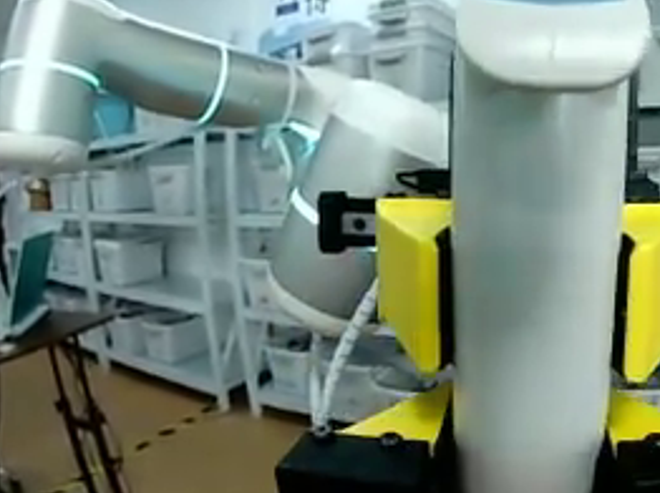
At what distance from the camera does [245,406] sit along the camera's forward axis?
2.637 metres

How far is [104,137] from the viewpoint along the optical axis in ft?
10.916

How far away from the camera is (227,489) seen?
1884 mm

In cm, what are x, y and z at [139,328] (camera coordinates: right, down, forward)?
(-119.1, 49.5, 308.2)

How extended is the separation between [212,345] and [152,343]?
2.026 feet

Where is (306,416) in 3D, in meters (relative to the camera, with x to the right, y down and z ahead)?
(-0.155, 0.797, 2.468)

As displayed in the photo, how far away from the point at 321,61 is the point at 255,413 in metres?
1.643

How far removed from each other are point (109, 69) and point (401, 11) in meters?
1.604

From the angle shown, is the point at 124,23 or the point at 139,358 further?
the point at 139,358

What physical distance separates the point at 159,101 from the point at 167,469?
6.167 ft

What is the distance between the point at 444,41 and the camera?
1934 millimetres

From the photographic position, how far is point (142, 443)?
7.355ft

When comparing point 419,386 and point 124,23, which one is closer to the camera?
point 124,23

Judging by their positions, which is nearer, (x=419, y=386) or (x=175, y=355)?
(x=419, y=386)

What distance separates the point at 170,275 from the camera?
3360 millimetres

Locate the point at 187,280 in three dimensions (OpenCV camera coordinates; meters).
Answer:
(-0.886, 0.213, 3.183)

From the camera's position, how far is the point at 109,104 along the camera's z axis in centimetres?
333.3

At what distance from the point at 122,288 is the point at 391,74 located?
2.036m

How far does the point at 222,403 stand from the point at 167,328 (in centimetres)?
56.0

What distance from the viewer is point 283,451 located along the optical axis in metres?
2.159

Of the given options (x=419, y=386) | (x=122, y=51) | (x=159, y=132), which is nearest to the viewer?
(x=122, y=51)

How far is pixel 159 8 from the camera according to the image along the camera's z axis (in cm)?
336.2

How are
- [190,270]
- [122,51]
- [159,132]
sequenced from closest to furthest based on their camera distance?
[122,51]
[159,132]
[190,270]
